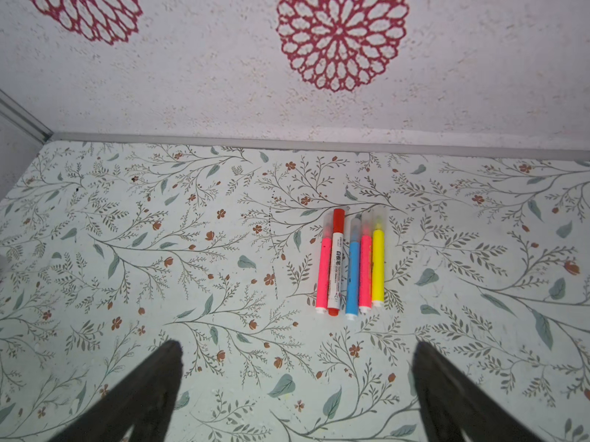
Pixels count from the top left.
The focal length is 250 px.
Let me know whether the spot at column 466, row 307 is farther from the camera than 660 millimetres.
Nope
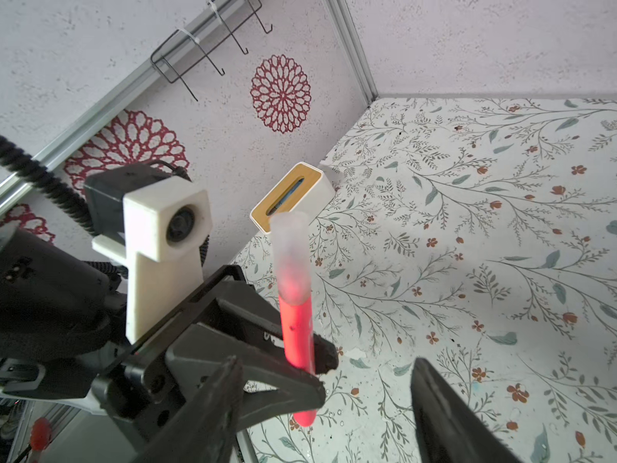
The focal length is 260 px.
Let me know whether the spot at column 358, row 419 is farther from the camera than 700 millimetres.
Nope
